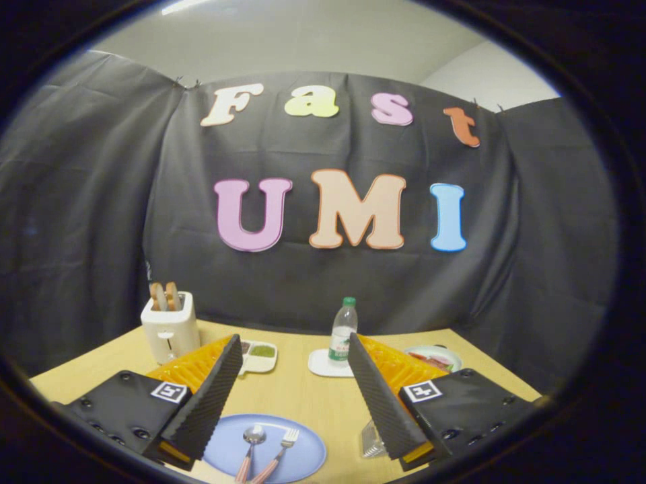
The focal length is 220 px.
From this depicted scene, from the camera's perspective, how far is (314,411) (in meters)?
0.315

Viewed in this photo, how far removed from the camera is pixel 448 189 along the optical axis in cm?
81.7

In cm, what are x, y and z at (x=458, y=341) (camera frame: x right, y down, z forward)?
(50.2, 39.9, 60.5)

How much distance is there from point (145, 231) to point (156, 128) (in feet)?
2.219

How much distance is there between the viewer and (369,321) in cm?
78.5

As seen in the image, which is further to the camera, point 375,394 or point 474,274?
point 474,274

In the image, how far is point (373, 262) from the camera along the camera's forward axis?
31.60 inches

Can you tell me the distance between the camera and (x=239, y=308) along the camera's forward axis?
78.7 centimetres

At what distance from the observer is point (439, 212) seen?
81.1 cm

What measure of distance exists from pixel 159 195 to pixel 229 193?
0.392 m

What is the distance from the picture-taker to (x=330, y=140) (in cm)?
84.3

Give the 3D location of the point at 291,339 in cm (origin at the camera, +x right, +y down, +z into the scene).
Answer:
(-9.5, 36.2, 64.2)

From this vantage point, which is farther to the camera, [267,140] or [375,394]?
[267,140]

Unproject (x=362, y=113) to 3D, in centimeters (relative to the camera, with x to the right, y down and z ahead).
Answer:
(20.0, -68.5, 85.5)

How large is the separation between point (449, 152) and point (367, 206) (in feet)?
1.789

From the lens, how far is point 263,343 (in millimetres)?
571

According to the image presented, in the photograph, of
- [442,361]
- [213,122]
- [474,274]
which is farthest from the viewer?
[213,122]

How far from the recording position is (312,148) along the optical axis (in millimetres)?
839

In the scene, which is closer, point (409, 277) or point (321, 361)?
point (321, 361)

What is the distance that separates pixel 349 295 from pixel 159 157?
1.218m

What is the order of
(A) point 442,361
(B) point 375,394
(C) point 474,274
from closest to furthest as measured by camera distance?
(B) point 375,394, (A) point 442,361, (C) point 474,274

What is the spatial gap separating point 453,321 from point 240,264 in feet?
3.047

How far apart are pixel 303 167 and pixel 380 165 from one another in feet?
1.023
